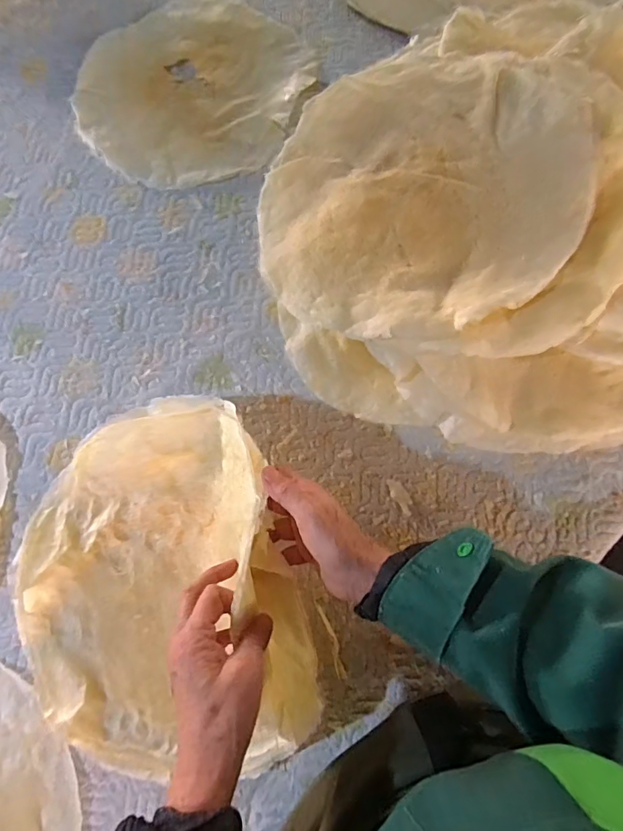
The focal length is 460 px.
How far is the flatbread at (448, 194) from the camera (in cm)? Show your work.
Edges: (259, 198), (595, 198)
True size ≈ 37.1 cm
Size in the image = 595 − 259 = 336 px
Depth = focal length × true size ÷ size in the image = 460 × 37.1 ÷ 336 = 50.8 cm
